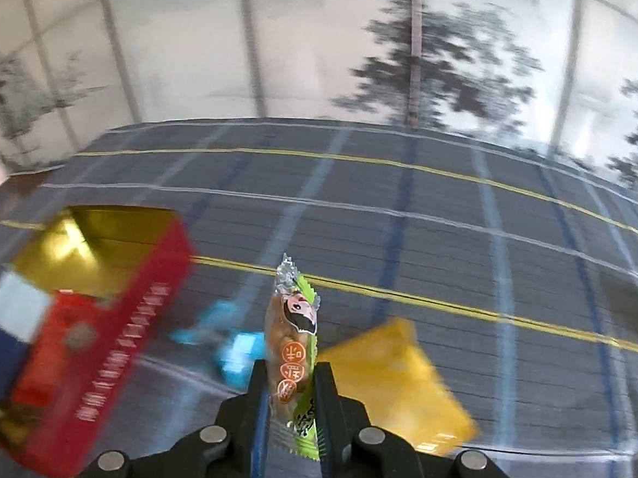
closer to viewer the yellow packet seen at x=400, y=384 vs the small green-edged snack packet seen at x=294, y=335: The small green-edged snack packet
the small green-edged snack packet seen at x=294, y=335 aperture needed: 1.8cm
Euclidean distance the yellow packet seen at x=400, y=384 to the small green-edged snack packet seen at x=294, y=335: 9.7cm
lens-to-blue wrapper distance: 20.5cm
